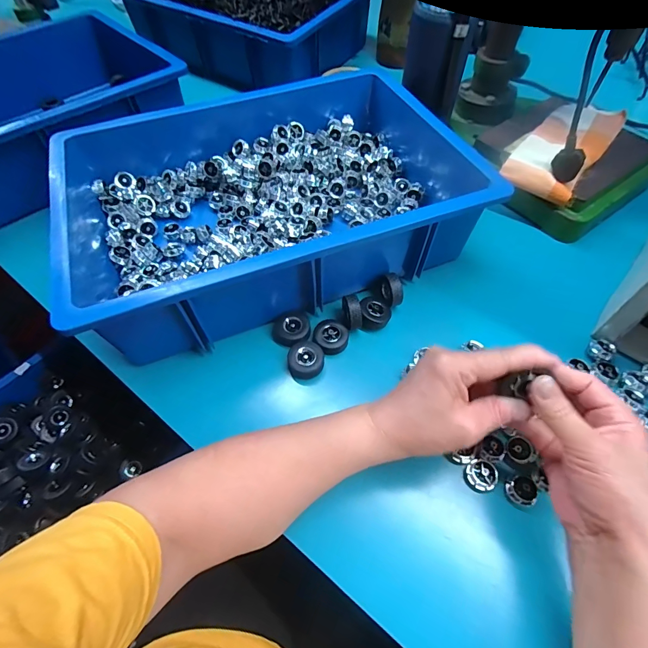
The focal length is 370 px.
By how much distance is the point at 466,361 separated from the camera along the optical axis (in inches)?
10.46

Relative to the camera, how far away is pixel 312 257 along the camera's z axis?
1.104 ft

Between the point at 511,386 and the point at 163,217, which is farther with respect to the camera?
the point at 163,217

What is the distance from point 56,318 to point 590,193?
62.3cm

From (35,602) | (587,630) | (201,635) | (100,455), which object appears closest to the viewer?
(35,602)

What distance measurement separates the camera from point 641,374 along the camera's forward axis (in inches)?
14.43

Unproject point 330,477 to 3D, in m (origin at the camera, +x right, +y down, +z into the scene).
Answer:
(0.005, 0.116, 0.279)

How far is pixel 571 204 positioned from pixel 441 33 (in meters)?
0.27

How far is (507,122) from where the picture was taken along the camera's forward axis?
576 millimetres

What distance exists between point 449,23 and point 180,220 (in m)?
0.43

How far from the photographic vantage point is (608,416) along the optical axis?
0.850 ft

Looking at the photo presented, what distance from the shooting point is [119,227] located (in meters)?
0.47

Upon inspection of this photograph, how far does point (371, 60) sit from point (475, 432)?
2.885ft

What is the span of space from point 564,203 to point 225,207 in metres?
0.45

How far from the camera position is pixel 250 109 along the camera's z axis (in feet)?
1.74

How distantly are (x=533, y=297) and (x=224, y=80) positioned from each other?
0.77 metres

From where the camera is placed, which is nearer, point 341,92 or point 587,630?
point 587,630

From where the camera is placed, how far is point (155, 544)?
24.6 centimetres

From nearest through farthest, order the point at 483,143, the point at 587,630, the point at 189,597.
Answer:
the point at 587,630 → the point at 189,597 → the point at 483,143

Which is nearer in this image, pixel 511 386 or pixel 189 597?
pixel 511 386

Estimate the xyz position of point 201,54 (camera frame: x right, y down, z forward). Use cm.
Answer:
(-25.4, -56.3, 76.8)

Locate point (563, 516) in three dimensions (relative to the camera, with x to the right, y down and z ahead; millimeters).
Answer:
(168, 135, 259)

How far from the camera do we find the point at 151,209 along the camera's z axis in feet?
1.65
